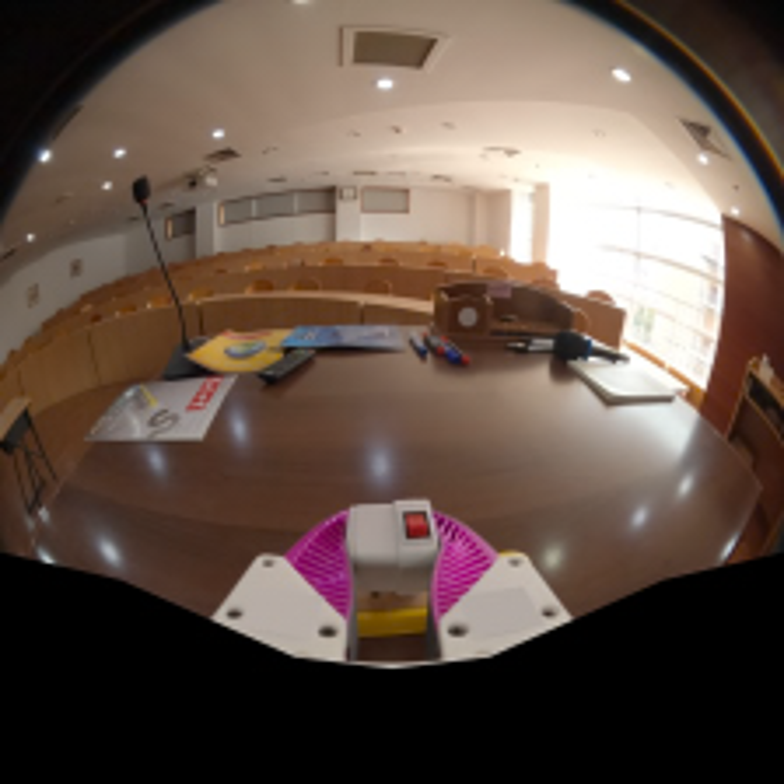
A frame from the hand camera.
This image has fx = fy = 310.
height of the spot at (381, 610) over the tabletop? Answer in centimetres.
Approx. 3.8 centimeters.
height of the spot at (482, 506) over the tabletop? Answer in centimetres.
Approx. 0.0 centimeters.
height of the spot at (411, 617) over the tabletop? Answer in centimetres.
Approx. 3.3 centimeters.
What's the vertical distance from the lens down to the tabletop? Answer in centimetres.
Approx. 23.0 centimeters.
